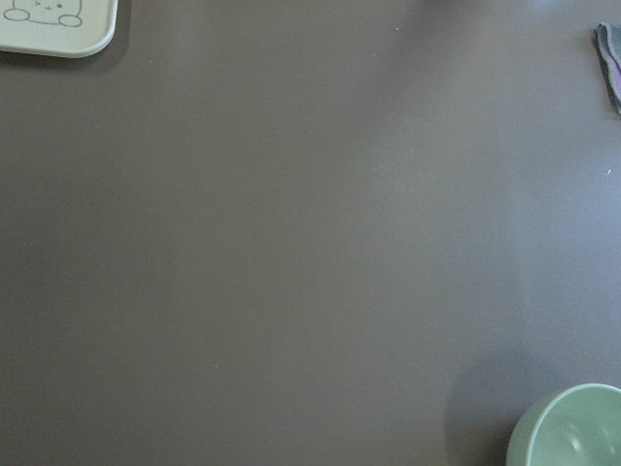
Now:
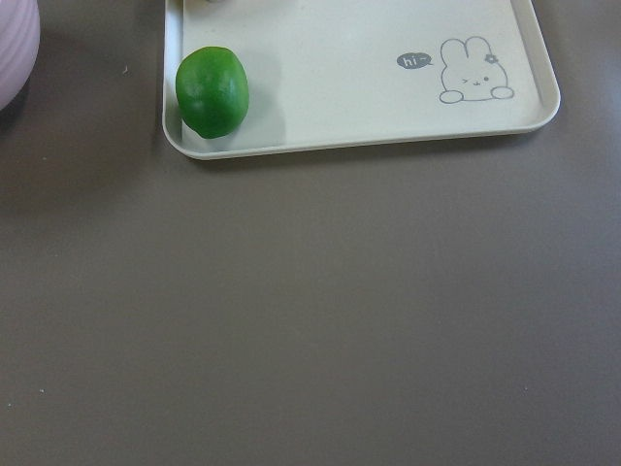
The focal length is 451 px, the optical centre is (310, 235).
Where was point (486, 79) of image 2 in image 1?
[59, 6]
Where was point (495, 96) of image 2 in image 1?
[61, 22]
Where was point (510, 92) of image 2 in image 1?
[78, 22]
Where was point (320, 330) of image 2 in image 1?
out of view
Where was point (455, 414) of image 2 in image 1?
out of view
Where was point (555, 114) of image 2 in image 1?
[115, 48]
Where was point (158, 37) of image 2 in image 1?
out of view
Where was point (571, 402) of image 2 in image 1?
[26, 293]
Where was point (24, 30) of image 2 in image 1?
out of view
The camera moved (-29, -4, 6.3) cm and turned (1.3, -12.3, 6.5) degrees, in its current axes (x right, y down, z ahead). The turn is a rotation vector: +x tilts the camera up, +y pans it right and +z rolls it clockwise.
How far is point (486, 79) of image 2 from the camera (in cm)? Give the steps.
Match in image 1: (59, 6)
Lens distortion: small
With the camera's turn undone = (59, 6) rotated by (-1.3, 12.3, -6.5) degrees = (155, 61)
Parallax in x = 155 − 486 = -331 px
Pixels from centre = 155 − 310 = -155 px
Depth = (focal length × move right − pixels from centre × move ahead) / parallax = (451 × (-29) − (-155) × 6.3) / (-331) = (-13079 − (-976.5)) / (-331) = -12102.5 / (-331) = 36.6 cm
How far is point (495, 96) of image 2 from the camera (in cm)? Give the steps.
Match in image 1: (61, 22)
Lens distortion: small
With the camera's turn undone = (61, 22) rotated by (-1.3, 12.3, -6.5) degrees = (158, 74)
Parallax in x = 158 − 495 = -337 px
Pixels from centre = 158 − 310 = -152 px
Depth = (focal length × move right − pixels from centre × move ahead) / parallax = (451 × (-29) − (-152) × 6.3) / (-337) = (-13079 − (-957.6)) / (-337) = -12121.4 / (-337) = 36.0 cm
